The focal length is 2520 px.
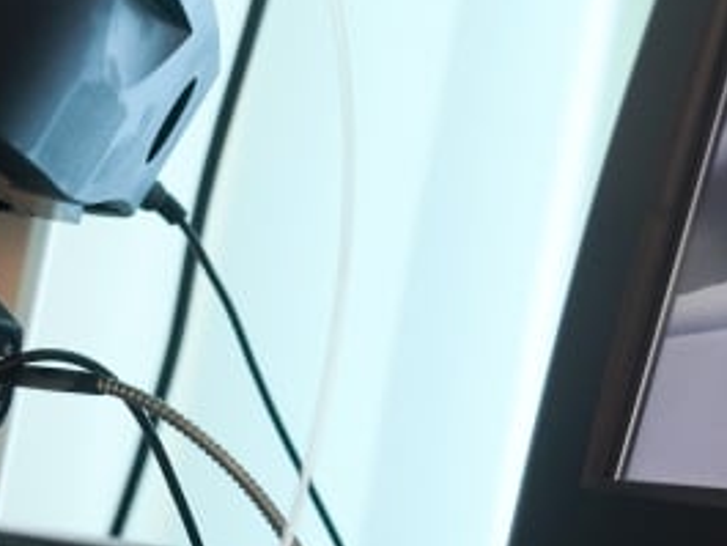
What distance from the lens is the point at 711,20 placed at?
39.7 inches

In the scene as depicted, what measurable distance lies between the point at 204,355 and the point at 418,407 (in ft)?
0.60

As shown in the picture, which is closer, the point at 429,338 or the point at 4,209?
the point at 4,209

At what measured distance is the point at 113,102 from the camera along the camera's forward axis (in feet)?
2.73

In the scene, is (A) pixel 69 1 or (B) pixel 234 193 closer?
(A) pixel 69 1

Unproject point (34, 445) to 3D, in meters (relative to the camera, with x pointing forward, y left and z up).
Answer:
(1.85, 0.24, -0.12)

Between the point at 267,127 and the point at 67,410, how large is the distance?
0.25m

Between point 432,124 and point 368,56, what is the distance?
0.24 ft

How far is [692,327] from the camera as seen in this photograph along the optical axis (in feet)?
3.15

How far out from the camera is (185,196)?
72.8 inches

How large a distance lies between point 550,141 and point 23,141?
1.00 m

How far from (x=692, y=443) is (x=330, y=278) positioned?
91 cm

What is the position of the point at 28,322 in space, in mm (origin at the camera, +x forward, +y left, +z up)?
(1135, 147, -22)

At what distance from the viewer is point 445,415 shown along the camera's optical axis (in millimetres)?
1737

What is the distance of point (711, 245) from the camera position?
969 mm

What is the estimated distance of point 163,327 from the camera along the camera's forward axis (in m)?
1.87

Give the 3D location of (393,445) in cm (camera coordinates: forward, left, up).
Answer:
(175, -2, -12)

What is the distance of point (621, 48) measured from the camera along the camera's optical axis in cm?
172

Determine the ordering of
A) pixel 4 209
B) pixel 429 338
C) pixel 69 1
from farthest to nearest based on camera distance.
pixel 429 338 → pixel 4 209 → pixel 69 1

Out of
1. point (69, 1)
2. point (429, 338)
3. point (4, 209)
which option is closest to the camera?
point (69, 1)

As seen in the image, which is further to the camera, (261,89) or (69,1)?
(261,89)

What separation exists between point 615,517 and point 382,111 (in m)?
0.92

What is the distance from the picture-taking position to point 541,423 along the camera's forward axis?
982 mm
